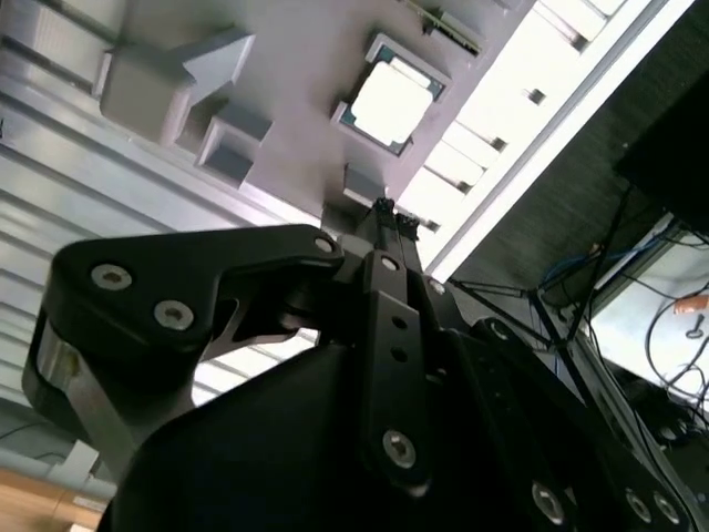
**Question:** Report the depth value at the spot at pixel column 24, row 334.
**Answer:** roughly 42.6 centimeters

**Question:** Compute the depth of the cpu located at column 388, row 101 in camera coordinates.
**Answer:** roughly 28.3 centimeters

**Question:** how far is it the cpu located at column 388, row 101 to the spot at pixel column 24, row 334
**Answer:** roughly 41.1 centimeters

**Question:** distance from camera to the spot at pixel column 407, row 212?
**Answer:** roughly 34.9 centimeters

**Question:** How far back from the lens is the spot at pixel column 259, row 213?
**Answer:** roughly 35.3 centimeters

**Question:** please estimate depth for the spot at pixel column 111, row 101
**Answer:** roughly 16.6 centimeters

**Question:** Work out how far the spot at pixel column 162, row 217 is from the camera's viewpoint.
**Answer:** roughly 35.6 centimeters

**Question:** Tell me the distance from the viewpoint to the spot at pixel column 322, row 155.
**Answer:** roughly 31.9 centimeters

